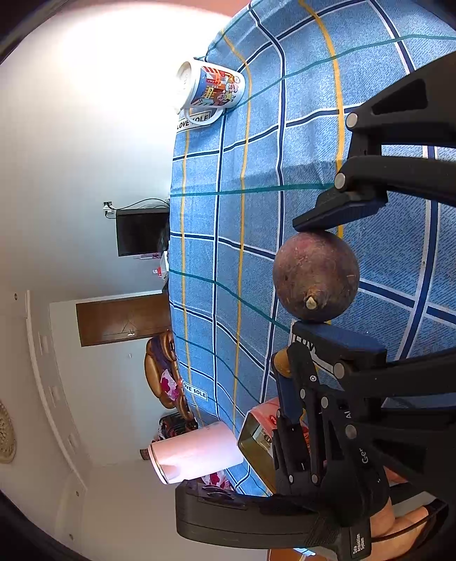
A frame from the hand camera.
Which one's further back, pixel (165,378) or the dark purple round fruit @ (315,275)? pixel (165,378)
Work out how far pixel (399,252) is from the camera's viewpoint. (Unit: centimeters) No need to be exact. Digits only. 12
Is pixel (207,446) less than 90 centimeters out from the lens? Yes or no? yes
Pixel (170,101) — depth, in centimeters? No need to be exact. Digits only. 78
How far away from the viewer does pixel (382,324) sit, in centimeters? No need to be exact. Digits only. 14
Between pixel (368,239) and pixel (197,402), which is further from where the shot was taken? pixel (197,402)
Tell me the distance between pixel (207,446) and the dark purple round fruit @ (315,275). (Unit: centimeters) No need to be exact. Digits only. 51
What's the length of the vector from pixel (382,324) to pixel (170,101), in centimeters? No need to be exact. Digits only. 122
